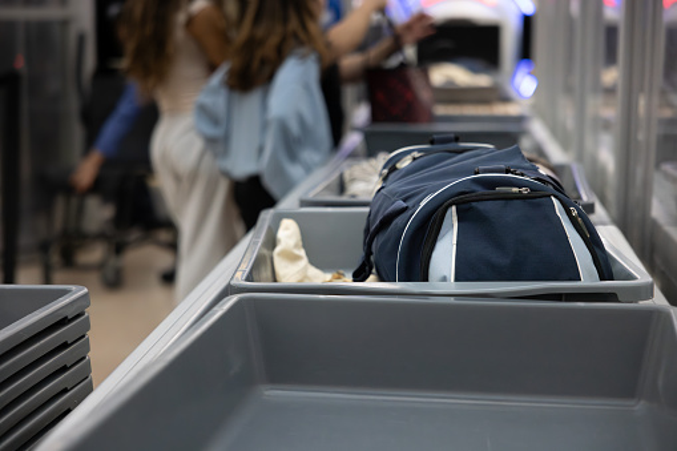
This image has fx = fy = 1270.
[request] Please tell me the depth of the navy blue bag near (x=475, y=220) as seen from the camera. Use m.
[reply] Depth: 1.4 m.
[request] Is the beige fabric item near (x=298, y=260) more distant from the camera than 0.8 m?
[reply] Yes.
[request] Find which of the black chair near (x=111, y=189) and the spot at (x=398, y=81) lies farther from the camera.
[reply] Probably the black chair near (x=111, y=189).
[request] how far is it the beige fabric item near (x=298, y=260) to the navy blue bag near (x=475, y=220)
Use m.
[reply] Looks like 0.3 m.
